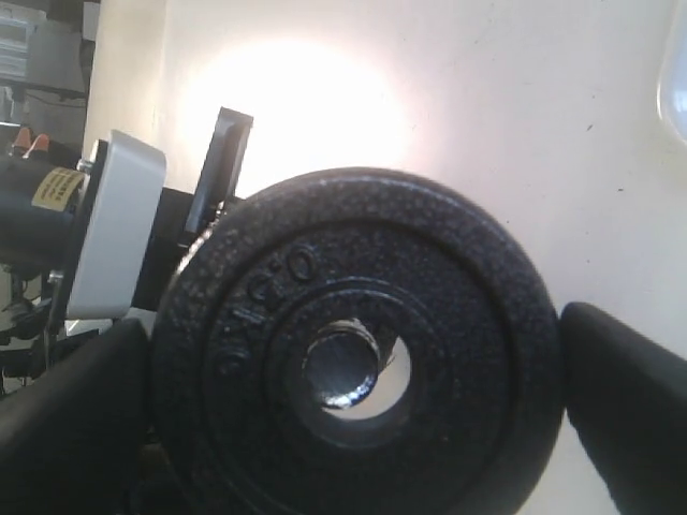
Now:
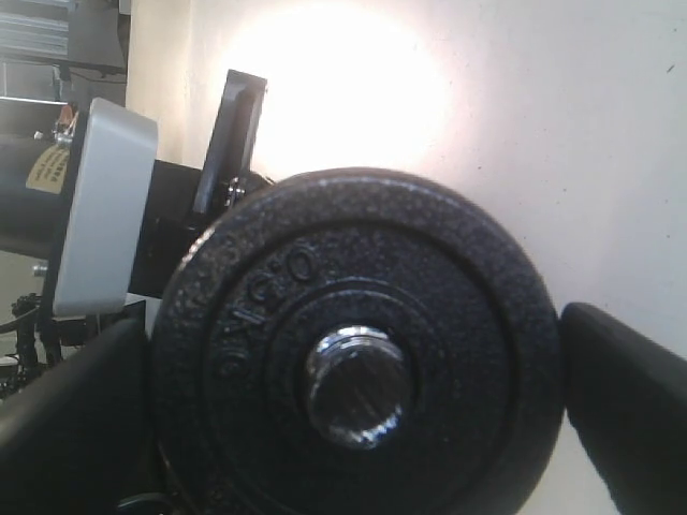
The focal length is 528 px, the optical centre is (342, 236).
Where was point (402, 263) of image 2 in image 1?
moved
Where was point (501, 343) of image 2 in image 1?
moved
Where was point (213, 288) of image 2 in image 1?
moved
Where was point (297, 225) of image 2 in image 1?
moved
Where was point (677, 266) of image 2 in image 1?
[595, 284]
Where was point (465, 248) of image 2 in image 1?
moved
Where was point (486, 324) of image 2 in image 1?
moved
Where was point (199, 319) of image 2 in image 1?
moved
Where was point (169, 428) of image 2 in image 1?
on the gripper
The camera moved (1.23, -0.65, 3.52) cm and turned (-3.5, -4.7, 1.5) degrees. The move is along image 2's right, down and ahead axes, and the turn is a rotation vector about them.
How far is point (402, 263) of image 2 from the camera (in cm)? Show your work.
Same point in image 1: it moved, so can't triangulate
Depth: about 9.6 cm
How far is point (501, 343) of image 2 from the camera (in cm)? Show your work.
Same point in image 1: it moved, so can't triangulate
Depth: about 9.7 cm
